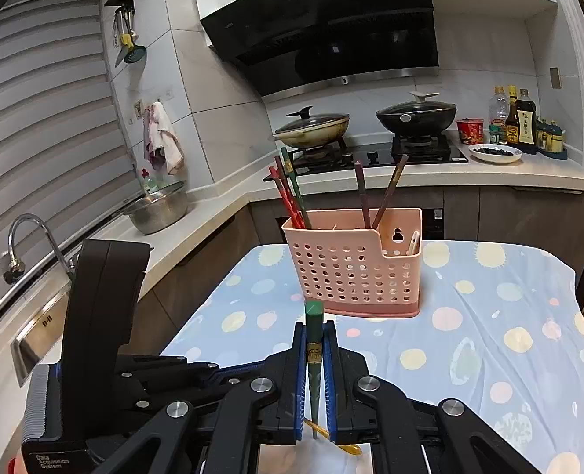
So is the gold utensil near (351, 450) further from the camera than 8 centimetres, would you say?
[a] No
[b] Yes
[b] Yes
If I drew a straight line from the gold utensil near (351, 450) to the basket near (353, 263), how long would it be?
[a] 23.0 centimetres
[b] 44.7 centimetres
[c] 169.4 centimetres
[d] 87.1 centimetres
[a] 23.0 centimetres
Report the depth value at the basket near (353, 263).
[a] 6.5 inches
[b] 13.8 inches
[b] 13.8 inches
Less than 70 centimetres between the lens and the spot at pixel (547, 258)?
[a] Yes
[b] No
[a] Yes
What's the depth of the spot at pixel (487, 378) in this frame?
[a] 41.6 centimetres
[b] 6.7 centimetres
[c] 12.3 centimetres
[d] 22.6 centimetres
[d] 22.6 centimetres
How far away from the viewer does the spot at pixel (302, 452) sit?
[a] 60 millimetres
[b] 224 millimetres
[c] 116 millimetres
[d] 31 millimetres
[b] 224 millimetres
